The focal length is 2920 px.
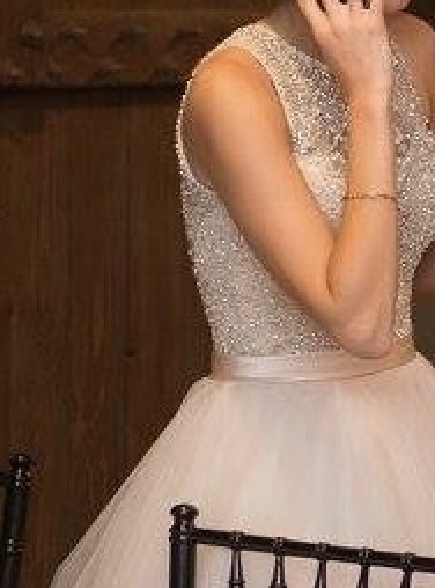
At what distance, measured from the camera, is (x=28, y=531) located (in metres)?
4.54

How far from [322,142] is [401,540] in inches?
20.0

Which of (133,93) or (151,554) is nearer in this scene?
(151,554)

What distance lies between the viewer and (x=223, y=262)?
3.66 meters

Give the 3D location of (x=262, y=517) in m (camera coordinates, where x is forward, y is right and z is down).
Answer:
(3.61, 0.06, 0.28)

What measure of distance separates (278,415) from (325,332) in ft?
0.39

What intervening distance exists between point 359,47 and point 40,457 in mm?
1283

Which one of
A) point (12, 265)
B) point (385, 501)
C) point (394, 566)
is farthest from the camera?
point (12, 265)

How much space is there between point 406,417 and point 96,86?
108 cm

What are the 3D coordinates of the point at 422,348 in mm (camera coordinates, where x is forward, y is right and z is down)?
(5400, 379, 101)

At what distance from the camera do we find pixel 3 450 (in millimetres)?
4481

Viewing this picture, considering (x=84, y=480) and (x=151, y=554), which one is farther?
(x=84, y=480)

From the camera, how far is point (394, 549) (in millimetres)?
3604

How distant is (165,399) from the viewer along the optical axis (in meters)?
4.70

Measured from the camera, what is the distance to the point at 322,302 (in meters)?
3.40

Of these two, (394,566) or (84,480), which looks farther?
(84,480)

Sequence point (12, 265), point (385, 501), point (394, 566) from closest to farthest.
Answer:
point (394, 566) < point (385, 501) < point (12, 265)

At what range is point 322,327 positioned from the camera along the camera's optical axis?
142 inches

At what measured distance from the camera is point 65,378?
4.57m

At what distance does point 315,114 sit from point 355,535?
533 mm

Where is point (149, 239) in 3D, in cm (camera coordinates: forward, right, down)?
(466, -11, -9)

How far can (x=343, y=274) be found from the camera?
3387 millimetres

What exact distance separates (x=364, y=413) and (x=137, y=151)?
1085 mm
